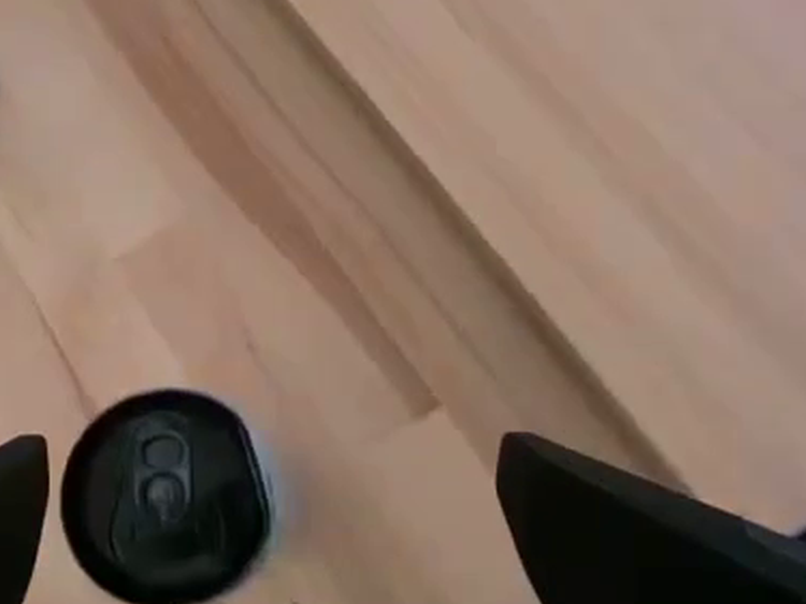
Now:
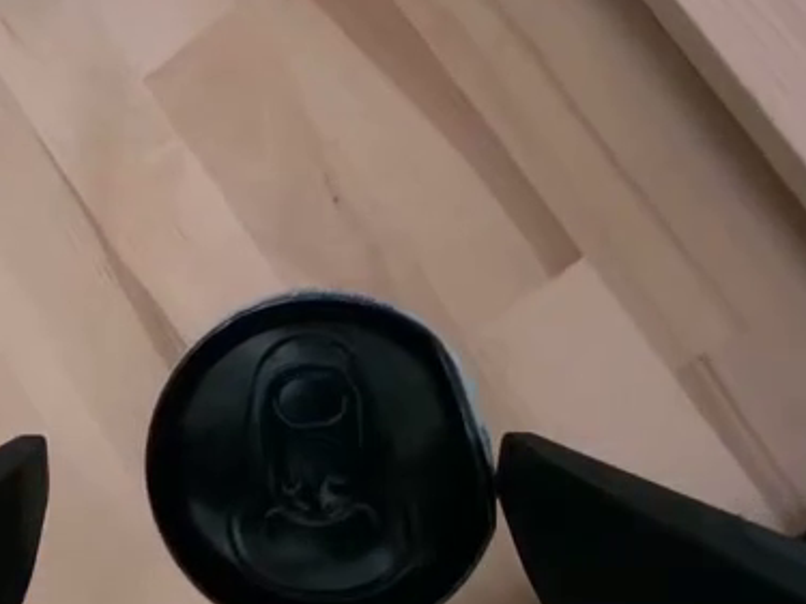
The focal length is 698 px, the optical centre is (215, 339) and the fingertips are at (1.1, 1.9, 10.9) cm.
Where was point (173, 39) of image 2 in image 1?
[138, 233]
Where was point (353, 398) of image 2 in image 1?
[189, 449]
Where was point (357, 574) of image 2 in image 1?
[188, 568]
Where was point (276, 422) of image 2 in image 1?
[142, 471]
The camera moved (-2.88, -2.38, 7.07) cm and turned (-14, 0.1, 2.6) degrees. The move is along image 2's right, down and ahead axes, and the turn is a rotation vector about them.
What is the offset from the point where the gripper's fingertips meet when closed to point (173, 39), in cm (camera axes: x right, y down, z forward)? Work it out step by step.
Same point in image 1: (138, 233)
Lens distortion: small
Without the rotation = (138, 233) rotated by (14, -0.1, -2.6) degrees = (122, 52)
Shift in x = 122 - 173 = -51 px
Pixels from centre = 122 - 215 = -93 px
Depth = (focal length · move right - pixels from centre · move ahead) / shift = (698 · (-2.88) - (-93) · 7.07) / (-51) = (-2010.24 - (-657.51)) / (-51) = -1352.73 / (-51) = 26.5 cm
Right of the camera = (x - centre x) · depth / focal length = (173 - 215) · 26.5 / 698 = -1.6 cm
Down from the camera = (y - centre y) · depth / focal length = (39 - 339) · 26.5 / 698 = -11.4 cm
Offset = (right, down, depth) - fingertips = (-1.6, -11.4, 26.5) - (1.1, 1.9, 10.9) = (-2.7, -13.3, 15.6) cm
Between the fingers? no
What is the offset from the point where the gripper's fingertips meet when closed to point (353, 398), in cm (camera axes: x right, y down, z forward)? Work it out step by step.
Same point in image 1: (189, 449)
Lens distortion: small
Without the rotation = (189, 449) rotated by (14, -0.1, -2.6) degrees = (189, 279)
Shift in x = 189 - 353 = -164 px
Pixels from centre = 189 - 215 = -26 px
Depth = (focal length · move right - pixels from centre · move ahead) / shift = (698 · (-2.88) - (-26) · 7.07) / (-164) = (-2010.24 - (-183.82)) / (-164) = -1826.42 / (-164) = 11.1 cm
Right of the camera = (x - centre x) · depth / focal length = (353 - 215) · 11.1 / 698 = 2.2 cm
Down from the camera = (y - centre y) · depth / focal length = (398 - 339) · 11.1 / 698 = 0.9 cm
Offset = (right, down, depth) - fingertips = (2.2, 0.9, 11.1) - (1.1, 1.9, 10.9) = (1.1, -1.0, 0.2) cm
Between the fingers? maybe
